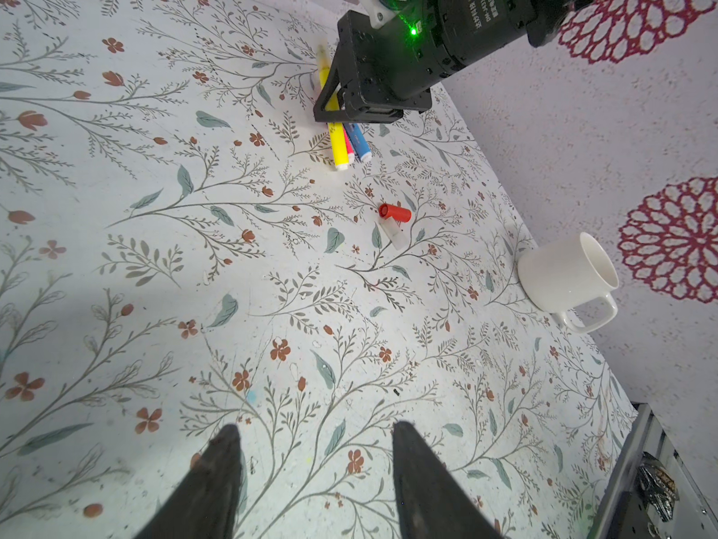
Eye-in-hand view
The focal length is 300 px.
Is pixel (0,68) more distant from the camera than 10 cm? Yes
Depth estimate for pixel (141,85), please. Use cm. 24.4 cm
the depth at pixel (226,98) in cm? 29.7 cm
Distance of pixel (122,150) relative to pixel (214,222) in cm? 8.5 cm
Depth reading at pixel (311,473) in cm? 20.8 cm
how far apart pixel (226,98) and pixel (141,85)
Use cm. 7.7 cm
What's the depth to pixel (122,150) in cm? 21.3 cm
